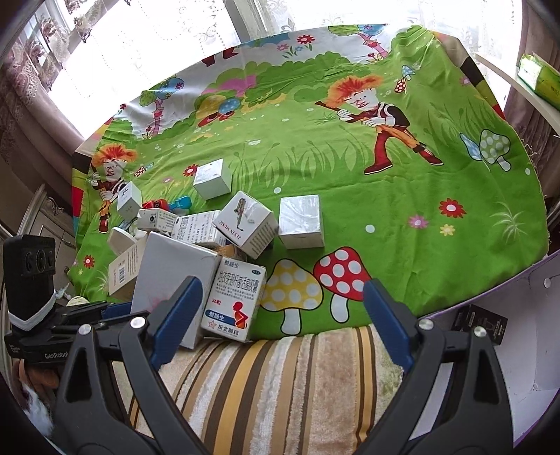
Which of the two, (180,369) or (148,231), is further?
(148,231)

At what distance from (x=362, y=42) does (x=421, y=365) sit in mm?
593

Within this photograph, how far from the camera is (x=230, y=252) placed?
20.7 centimetres

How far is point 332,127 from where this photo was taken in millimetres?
318

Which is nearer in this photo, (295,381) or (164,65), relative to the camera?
(295,381)

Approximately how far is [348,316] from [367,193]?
13.7 cm

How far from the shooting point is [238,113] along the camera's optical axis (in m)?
0.435

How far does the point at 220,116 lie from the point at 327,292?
0.446 meters

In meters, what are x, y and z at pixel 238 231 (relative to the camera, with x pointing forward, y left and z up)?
(0.176, 0.037, -0.012)

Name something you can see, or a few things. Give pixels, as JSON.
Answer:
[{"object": "purple-edged box", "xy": [525, 350]}]

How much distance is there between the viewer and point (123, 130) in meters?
0.447

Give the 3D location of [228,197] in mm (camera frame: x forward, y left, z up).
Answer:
(292, 76, 28)

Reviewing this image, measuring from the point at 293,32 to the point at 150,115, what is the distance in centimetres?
45.5

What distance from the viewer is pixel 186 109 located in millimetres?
474

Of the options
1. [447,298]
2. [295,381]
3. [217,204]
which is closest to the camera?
[295,381]

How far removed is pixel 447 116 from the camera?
223 mm

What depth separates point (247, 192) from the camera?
11.26 inches

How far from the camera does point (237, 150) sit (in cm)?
35.1
